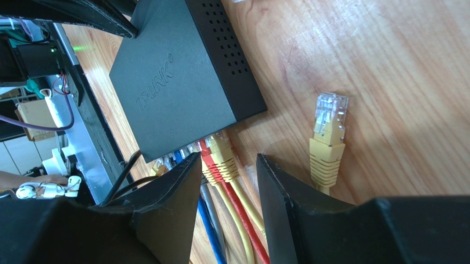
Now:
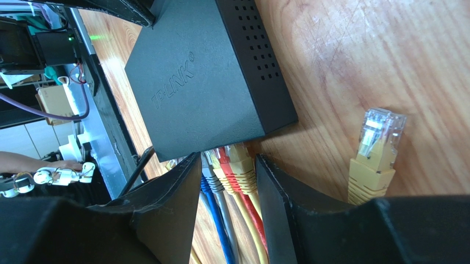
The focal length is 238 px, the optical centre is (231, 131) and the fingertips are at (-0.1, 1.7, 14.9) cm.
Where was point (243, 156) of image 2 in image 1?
[222, 146]
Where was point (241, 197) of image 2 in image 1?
[223, 186]
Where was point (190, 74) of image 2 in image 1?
[170, 75]
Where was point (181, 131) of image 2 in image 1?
[165, 129]
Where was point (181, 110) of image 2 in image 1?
[164, 109]
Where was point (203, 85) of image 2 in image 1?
[182, 84]
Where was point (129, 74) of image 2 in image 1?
[113, 79]
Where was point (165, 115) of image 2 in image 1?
[150, 115]
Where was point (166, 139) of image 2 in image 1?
[151, 139]
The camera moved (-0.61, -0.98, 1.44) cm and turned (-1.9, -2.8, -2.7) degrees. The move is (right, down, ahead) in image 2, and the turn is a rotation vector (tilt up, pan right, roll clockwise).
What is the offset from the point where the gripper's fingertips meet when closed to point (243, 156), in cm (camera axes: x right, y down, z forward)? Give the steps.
In image 1: (222, 146)
Lens distortion: small
Corrected for the turn = (222, 146) rotated by (1.9, 2.8, 2.7) degrees = (233, 138)
Shift in y = 138 − 156 = -18 px
Pixels from centre = 138 − 131 = 7 px
Depth = (focal length × move down − pixels from centre × move ahead) ÷ shift = (238 × (-0.98) − 7 × 1.44) ÷ (-18) = (-233.24 − 10.08) ÷ (-18) = -243.32 ÷ (-18) = 13.5 cm
Right of the camera = (x − centre x) × depth ÷ focal length = (243 − 231) × 13.5 ÷ 238 = 0.7 cm
Down from the camera = (y − centre y) × depth ÷ focal length = (156 − 131) × 13.5 ÷ 238 = 1.4 cm
Offset = (right, down, depth) − fingertips = (0.7, 1.4, 13.5) − (-0.1, 1.7, 14.9) = (0.8, -0.3, -1.4) cm
Is that point where the fingertips would close? maybe
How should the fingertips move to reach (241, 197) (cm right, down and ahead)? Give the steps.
In image 1: (223, 186)
Lens distortion: small
Corrected for the turn = (223, 186) rotated by (1.9, 2.8, 2.7) degrees = (232, 178)
Shift in y = 178 − 197 = -19 px
Pixels from centre = 178 − 131 = 47 px
Depth = (focal length × move down − pixels from centre × move ahead) ÷ shift = (238 × (-0.98) − 47 × 1.44) ÷ (-19) = (-233.24 − 67.68) ÷ (-19) = -300.92 ÷ (-19) = 15.8 cm
Right of the camera = (x − centre x) × depth ÷ focal length = (241 − 231) × 15.8 ÷ 238 = 0.7 cm
Down from the camera = (y − centre y) × depth ÷ focal length = (197 − 131) × 15.8 ÷ 238 = 4.4 cm
Offset = (right, down, depth) − fingertips = (0.7, 4.4, 15.8) − (-0.1, 1.7, 14.9) = (0.8, 2.7, 0.9) cm
Is that point where the fingertips would close? no
